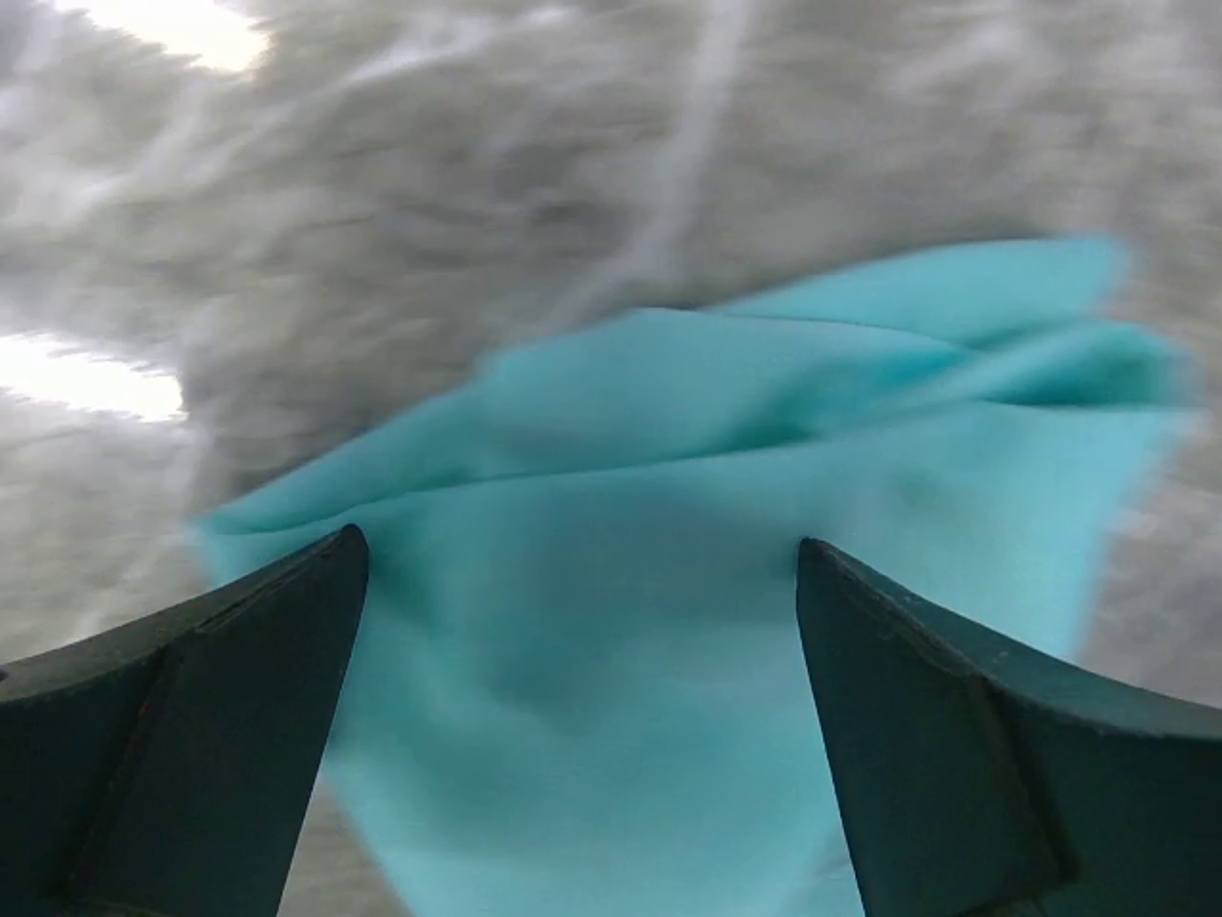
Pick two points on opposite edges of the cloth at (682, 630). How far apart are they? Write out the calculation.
Physical span ~ 21.6 cm
Endpoints: (352, 815), (1179, 353)
Span in pixels = sqrt((1179 - 352)**2 + (815 - 353)**2) = 947 px
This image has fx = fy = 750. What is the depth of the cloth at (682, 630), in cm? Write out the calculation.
Distance = focal length * physical span / span in pixels = 750 * 21.6 / 947 = 17.1 cm
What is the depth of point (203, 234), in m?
0.13
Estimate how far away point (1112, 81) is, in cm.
16.9
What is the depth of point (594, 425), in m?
0.15
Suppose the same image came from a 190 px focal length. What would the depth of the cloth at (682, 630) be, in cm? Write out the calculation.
Distance = focal length * physical span / span in pixels = 190 * 21.6 / 947 = 4.3 cm
